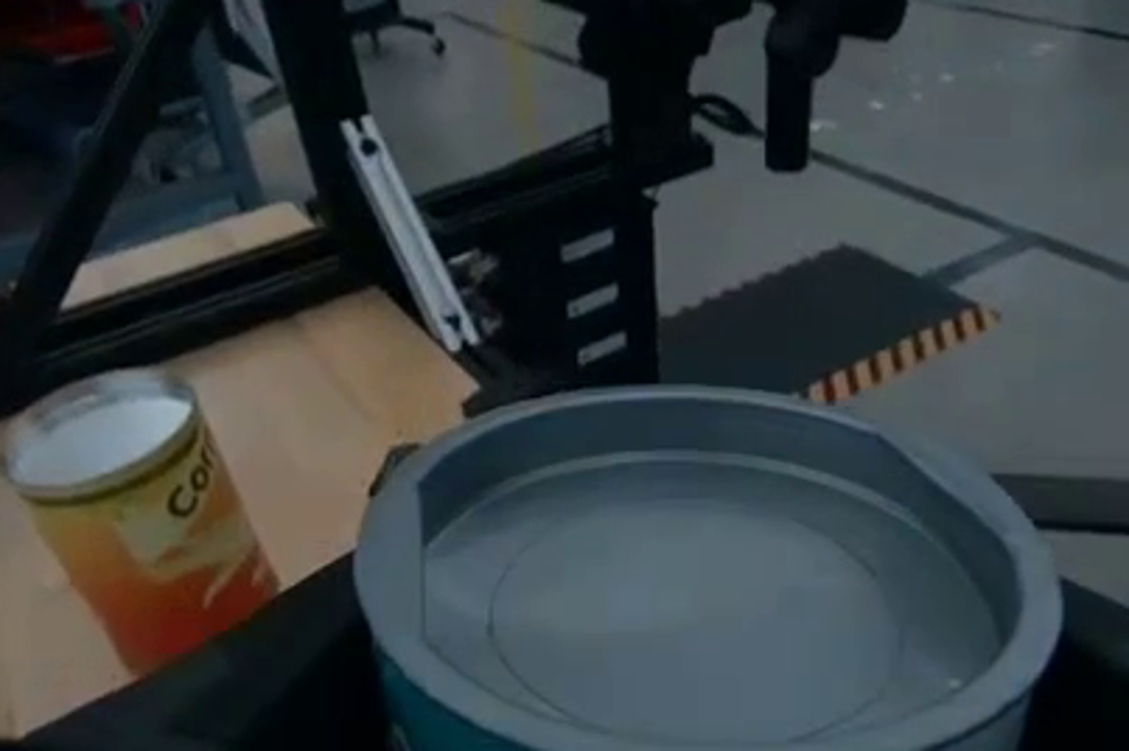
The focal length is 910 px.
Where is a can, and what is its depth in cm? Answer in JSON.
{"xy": [710, 598], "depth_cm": 9.3}
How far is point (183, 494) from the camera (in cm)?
32.2
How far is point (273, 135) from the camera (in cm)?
274.9
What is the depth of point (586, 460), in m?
0.108
